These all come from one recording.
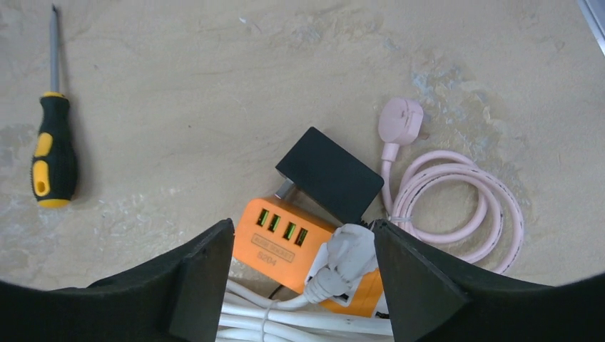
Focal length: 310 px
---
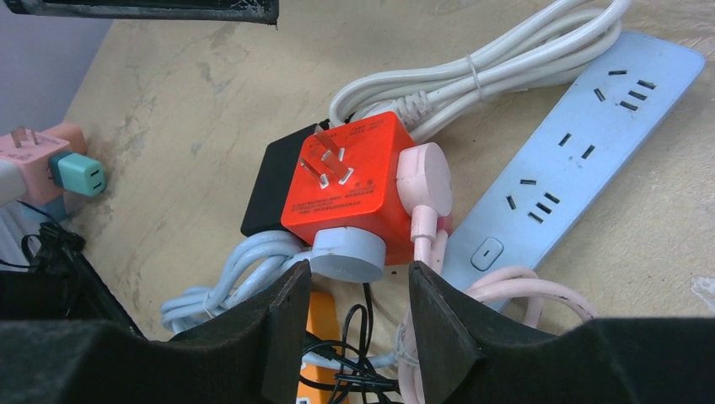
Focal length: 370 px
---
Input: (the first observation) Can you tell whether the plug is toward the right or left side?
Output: Right.
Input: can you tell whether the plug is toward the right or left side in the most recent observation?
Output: Left.
